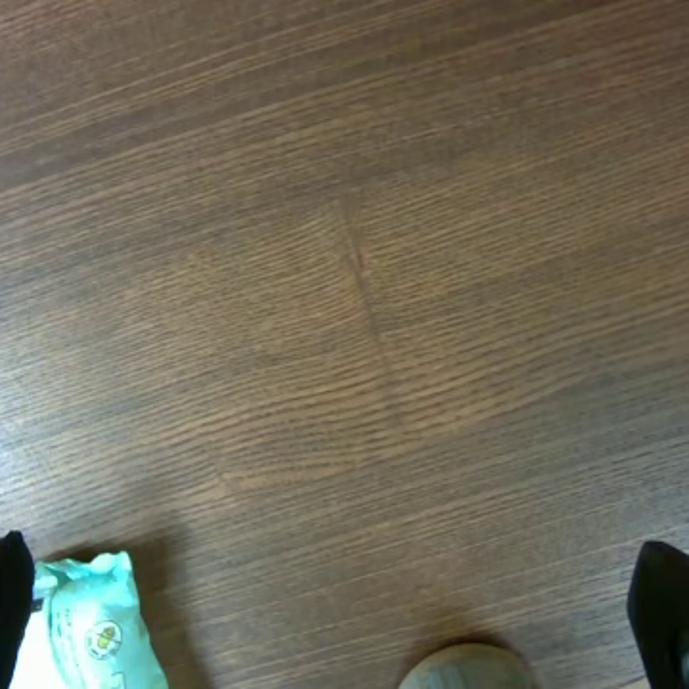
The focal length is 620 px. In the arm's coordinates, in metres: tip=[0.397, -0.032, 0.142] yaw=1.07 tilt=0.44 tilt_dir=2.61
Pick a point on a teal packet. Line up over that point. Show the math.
Teal packet: at (88, 619)
Where the gripper would land: (327, 436)
Error right in the picture: about -0.083 m
Error up in the picture: about -0.060 m
Picture right, in the arm's axes = (cos(yaw), sin(yaw)) = (cos(1.07), sin(1.07)) = (0.480, 0.877)
Picture up, in the arm's axes = (-sin(yaw), cos(yaw)) = (-0.877, 0.480)
Move = error right * picture right + error up * picture up = -0.083 * (0.480, 0.877) + (-0.060) * (-0.877, 0.480) = (0.013, -0.102) m
Target = tip + move = (0.397, -0.032) + (0.013, -0.102) = (0.410, -0.134) m
Length of the move = sqrt(0.013^2 + (-0.102)^2) = 0.103 m
Already lined up (within 0.02 m)? 0.103 >= 0.02, so no
